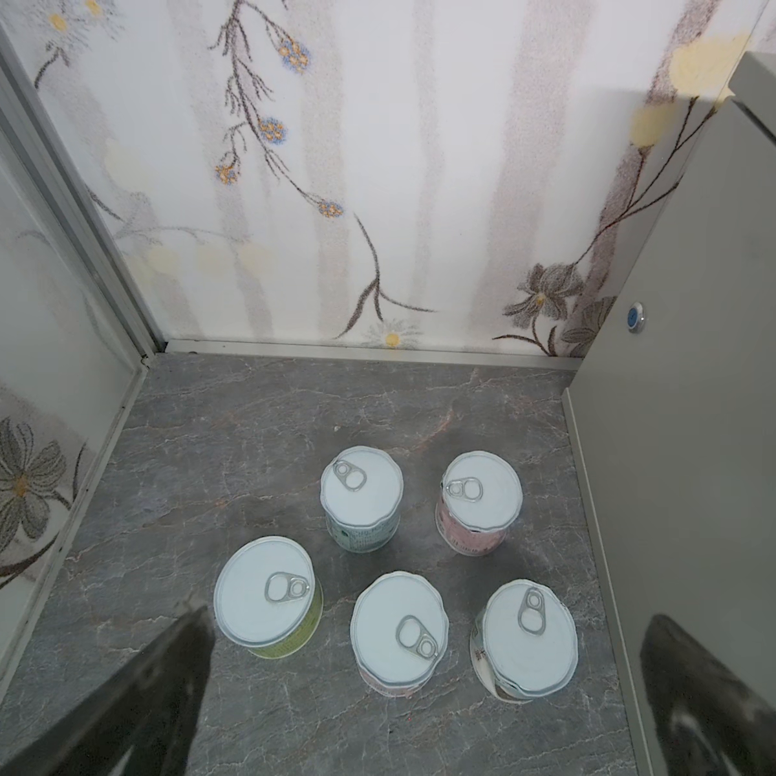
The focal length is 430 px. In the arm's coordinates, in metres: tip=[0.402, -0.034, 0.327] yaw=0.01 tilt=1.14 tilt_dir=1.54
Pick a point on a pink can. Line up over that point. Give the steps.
Pink can: pixel (481, 486)
Where the gripper would land: (380, 721)
Error right in the image ≈ 0.083 m
Error up in the image ≈ 0.162 m
Image right, in the arm's axes = (cos(yaw), sin(yaw)) = (cos(0.01), sin(0.01)) = (1.000, 0.010)
Image up, in the arm's axes = (-sin(yaw), cos(yaw)) = (-0.010, 1.000)
Move = error right × image right + error up × image up = 0.083 × (1.000, 0.010) + 0.162 × (-0.010, 1.000) = (0.081, 0.163) m
Target = tip + move = (0.402, -0.034) + (0.081, 0.163) = (0.483, 0.129) m
Distance to move = √(0.081² + 0.163²) = 0.182 m
Lined up before the move (within 0.02 m)? 0.182 ≥ 0.02, so no
